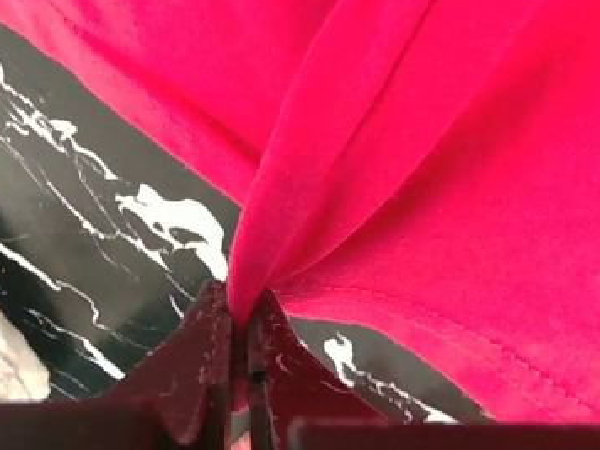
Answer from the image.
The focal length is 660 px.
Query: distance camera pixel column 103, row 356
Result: 0.290m.
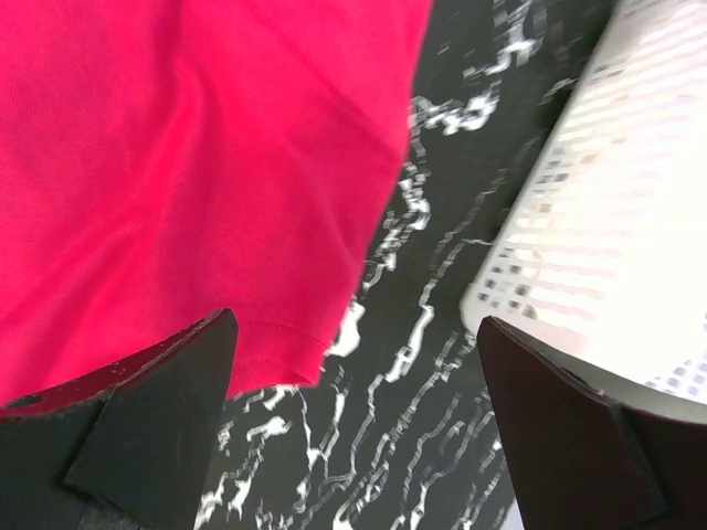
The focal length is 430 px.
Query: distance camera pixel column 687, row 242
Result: 0.304m.
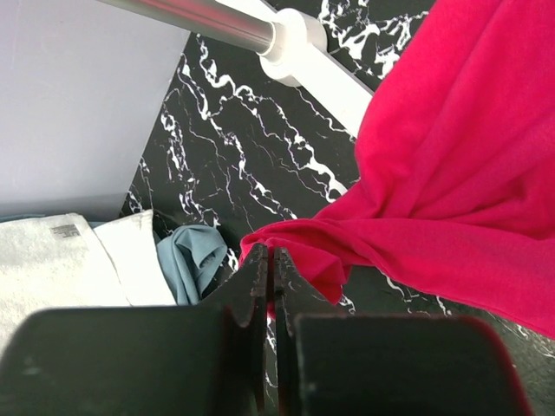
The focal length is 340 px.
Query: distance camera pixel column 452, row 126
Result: 0.202m.
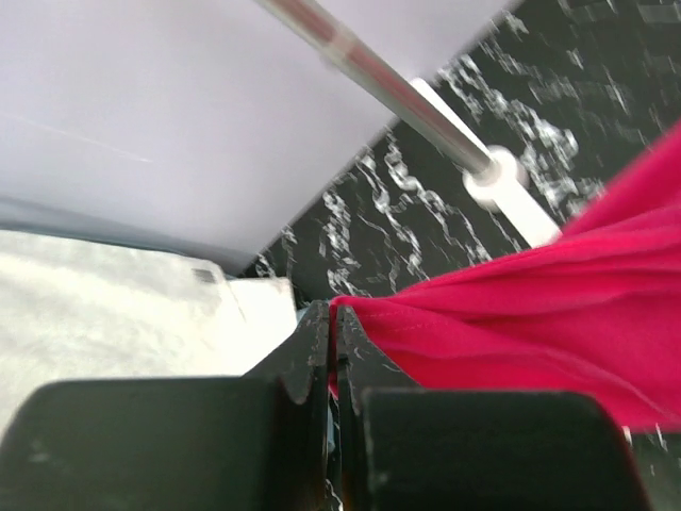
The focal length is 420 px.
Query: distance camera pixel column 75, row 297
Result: 0.443m.
